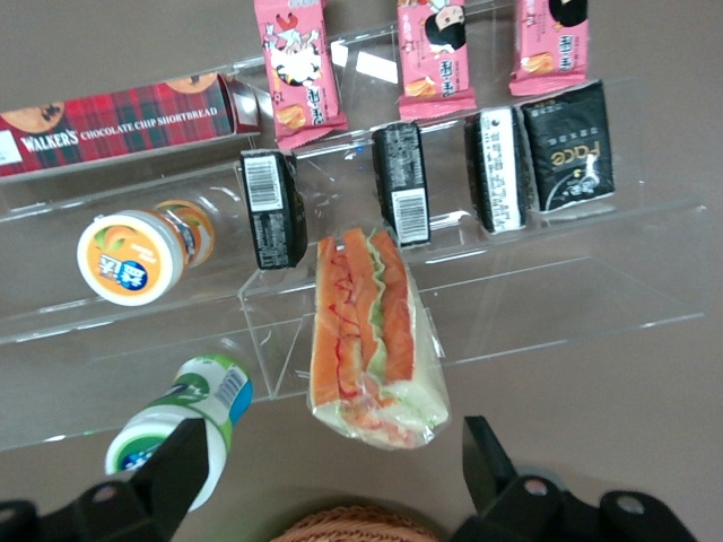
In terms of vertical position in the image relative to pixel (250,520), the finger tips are further up.
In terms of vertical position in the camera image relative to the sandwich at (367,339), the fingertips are further down.
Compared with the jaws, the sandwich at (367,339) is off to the right.
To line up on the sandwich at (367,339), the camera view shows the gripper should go up.
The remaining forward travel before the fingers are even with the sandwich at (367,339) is 4.3 centimetres.
